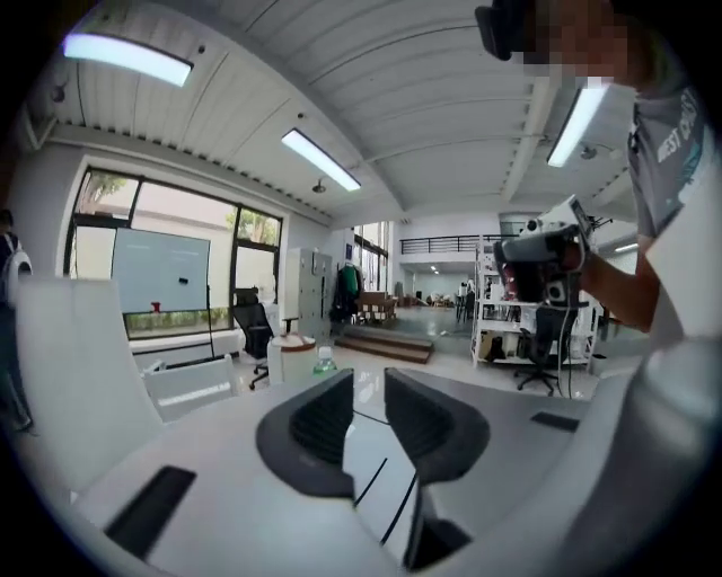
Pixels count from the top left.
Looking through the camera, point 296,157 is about 1.90 metres away.
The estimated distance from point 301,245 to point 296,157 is 1.86 metres.
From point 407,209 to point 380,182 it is 1.17 metres.
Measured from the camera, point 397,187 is 2.68 metres away.
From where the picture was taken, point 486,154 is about 1.57 metres away.
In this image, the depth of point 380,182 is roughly 2.24 metres.
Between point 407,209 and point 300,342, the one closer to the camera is point 300,342.
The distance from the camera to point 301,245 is 3.50 metres.
